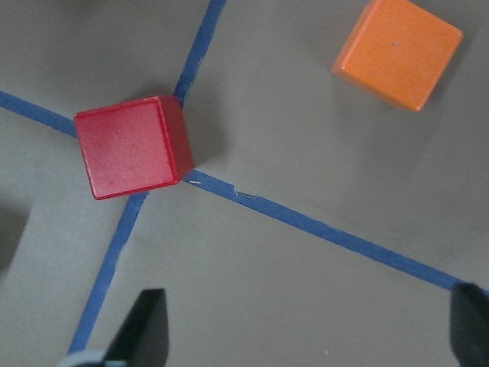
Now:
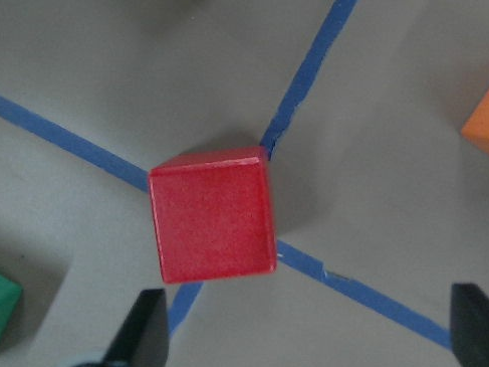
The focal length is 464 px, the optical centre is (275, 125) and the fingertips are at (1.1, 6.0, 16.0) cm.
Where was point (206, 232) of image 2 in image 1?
[122, 158]
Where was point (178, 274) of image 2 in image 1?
[104, 193]
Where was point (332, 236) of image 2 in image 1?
[239, 163]
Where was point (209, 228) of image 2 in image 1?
[124, 155]
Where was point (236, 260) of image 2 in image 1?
[147, 178]
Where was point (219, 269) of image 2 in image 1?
[134, 186]
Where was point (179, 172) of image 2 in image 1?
[97, 113]
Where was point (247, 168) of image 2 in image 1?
[149, 104]
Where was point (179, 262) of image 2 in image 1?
[104, 183]
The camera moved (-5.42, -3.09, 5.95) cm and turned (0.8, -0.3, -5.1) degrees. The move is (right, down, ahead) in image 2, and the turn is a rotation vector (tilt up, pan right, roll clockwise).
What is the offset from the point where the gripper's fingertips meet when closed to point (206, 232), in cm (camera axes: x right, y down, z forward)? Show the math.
Match in image 1: (122, 158)
Lens distortion: small
Corrected for the turn = (122, 158) rotated by (-0.8, 0.3, 5.1) degrees = (122, 151)
Parallax in x = 122 − 206 = -84 px
Pixels from centre = 122 − 275 = -153 px
Depth = (focal length × move right − pixels from centre × move ahead) ÷ parallax = (464 × (-5.42) − (-153) × 5.95) ÷ (-84) = (-2514.88 − (-910.35)) ÷ (-84) = -1604.53 ÷ (-84) = 19.1 cm
Right of the camera = (x − centre x) × depth ÷ focal length = (206 − 275) × 19.1 ÷ 464 = -2.8 cm
Down from the camera = (y − centre y) × depth ÷ focal length = (232 − 125) × 19.1 ÷ 464 = 4.4 cm
Offset = (right, down, depth) − fingertips = (-2.8, 4.4, 19.1) − (1.1, 6.0, 16.0) = (-3.9, -1.6, 3.1) cm
Between the fingers? no
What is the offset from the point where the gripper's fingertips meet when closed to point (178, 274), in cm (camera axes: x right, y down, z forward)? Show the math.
Match in image 1: (104, 193)
Lens distortion: small
Corrected for the turn = (104, 193) rotated by (-0.8, 0.3, 5.1) degrees = (101, 184)
Parallax in y = 184 − 274 = -90 px
Pixels from centre = 184 − 125 = 59 px
Depth = (focal length × move down − pixels from centre × move ahead) ÷ parallax = (464 × (-3.09) − 59 × 5.95) ÷ (-90) = (-1433.76 − 351.05) ÷ (-90) = -1784.81 ÷ (-90) = 19.8 cm
Right of the camera = (x − centre x) × depth ÷ focal length = (178 − 275) × 19.8 ÷ 464 = -4.1 cm
Down from the camera = (y − centre y) × depth ÷ focal length = (274 − 125) × 19.8 ÷ 464 = 6.4 cm
Offset = (right, down, depth) − fingertips = (-4.1, 6.4, 19.8) − (1.1, 6.0, 16.0) = (-5.2, 0.4, 3.8) cm
Between the fingers? no
